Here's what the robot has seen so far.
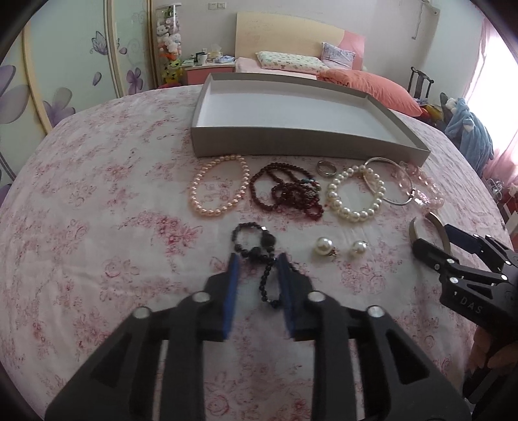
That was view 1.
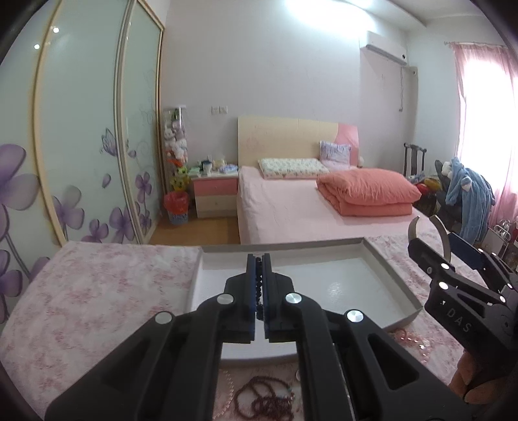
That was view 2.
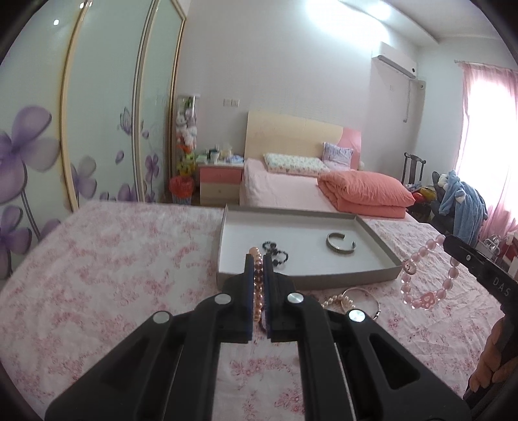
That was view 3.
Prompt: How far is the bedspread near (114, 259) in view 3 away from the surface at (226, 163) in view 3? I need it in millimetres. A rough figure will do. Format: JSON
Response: {"result_mm": 1832}

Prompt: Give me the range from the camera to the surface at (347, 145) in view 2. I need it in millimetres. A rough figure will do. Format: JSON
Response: {"result_mm": 2153}

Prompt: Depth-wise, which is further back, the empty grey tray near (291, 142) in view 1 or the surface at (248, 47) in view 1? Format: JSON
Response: {"result": "surface at (248, 47) in view 1"}

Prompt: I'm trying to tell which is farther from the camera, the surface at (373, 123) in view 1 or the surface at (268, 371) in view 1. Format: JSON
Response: {"result": "surface at (373, 123) in view 1"}

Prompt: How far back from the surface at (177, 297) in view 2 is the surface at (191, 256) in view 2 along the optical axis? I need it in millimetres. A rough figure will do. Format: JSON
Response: {"result_mm": 95}

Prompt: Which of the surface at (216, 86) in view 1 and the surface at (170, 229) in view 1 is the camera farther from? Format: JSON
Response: {"result": "surface at (216, 86) in view 1"}

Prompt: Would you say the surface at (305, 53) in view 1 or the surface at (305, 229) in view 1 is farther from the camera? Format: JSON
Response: {"result": "surface at (305, 53) in view 1"}

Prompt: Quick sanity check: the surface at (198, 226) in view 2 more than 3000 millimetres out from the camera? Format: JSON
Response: {"result": false}

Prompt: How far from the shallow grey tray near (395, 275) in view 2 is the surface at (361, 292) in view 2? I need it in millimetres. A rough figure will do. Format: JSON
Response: {"result_mm": 68}

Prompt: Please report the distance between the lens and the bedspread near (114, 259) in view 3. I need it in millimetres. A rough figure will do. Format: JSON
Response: {"result_mm": 266}

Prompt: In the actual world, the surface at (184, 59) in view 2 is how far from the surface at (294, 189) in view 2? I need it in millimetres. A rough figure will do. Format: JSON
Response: {"result_mm": 1866}

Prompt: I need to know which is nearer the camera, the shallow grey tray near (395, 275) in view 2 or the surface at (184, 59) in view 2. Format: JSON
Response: {"result": "shallow grey tray near (395, 275) in view 2"}

